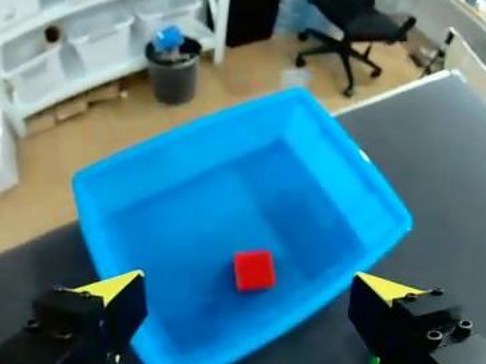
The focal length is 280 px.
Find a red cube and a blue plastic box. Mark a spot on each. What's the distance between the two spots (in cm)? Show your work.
Red cube: pixel (256, 270), depth: about 21.3 cm
Blue plastic box: pixel (113, 196), depth: about 22.4 cm
Difference across the image: about 13.5 cm
Depth difference = 22.4 - 21.3 = 1.1 cm
Distance = sqrt(difference across the image^2 + depth difference^2) = sqrt(13.5^2 + 1.1^2) = 13.5 cm
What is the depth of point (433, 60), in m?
1.229
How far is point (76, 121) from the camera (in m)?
1.160
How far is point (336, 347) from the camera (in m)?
0.212
